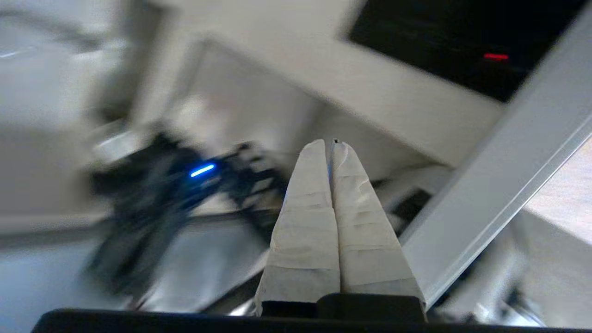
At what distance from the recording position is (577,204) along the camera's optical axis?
0.316 metres

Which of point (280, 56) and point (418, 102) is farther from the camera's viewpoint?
point (280, 56)

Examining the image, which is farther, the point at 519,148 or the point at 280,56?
the point at 280,56

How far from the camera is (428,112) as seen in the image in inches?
16.15

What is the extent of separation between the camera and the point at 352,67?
478 millimetres

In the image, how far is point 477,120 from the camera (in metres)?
0.376

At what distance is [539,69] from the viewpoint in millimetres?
340

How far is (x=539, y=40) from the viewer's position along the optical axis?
1.118ft

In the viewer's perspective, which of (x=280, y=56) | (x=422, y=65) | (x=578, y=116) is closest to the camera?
(x=578, y=116)

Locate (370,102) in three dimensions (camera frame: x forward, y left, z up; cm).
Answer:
(46.0, -11.4, 10.3)

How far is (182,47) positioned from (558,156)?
0.740m

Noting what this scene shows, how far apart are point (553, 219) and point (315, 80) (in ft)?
1.255

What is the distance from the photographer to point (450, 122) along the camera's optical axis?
395 mm

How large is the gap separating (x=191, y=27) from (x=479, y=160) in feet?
2.237

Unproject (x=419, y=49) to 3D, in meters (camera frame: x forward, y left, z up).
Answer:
(0.417, -0.174, 0.169)

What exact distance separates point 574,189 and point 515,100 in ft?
0.381

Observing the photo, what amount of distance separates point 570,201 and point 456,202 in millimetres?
112

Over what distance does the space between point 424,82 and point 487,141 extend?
0.376 feet

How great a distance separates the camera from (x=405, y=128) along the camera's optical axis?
429 mm

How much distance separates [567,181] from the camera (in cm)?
32.2

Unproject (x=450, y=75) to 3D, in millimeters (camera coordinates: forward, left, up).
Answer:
(394, -206, 125)

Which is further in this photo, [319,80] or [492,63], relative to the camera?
[319,80]

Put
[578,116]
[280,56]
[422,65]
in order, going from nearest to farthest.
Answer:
[578,116] → [422,65] → [280,56]
